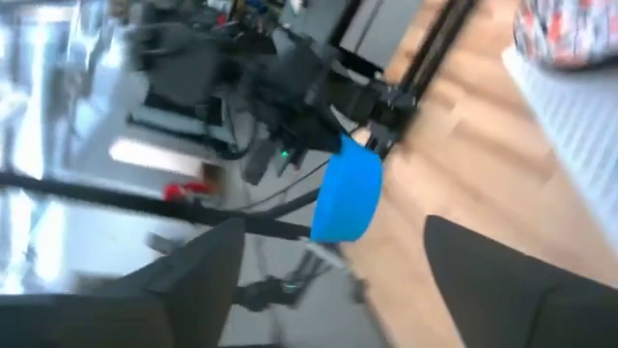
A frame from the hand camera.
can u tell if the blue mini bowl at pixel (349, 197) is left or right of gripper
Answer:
right
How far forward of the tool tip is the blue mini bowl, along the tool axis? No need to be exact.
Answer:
0.17 metres
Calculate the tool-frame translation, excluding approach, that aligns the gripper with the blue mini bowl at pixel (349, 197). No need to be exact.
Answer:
0.03 metres to the right and 0.06 metres down
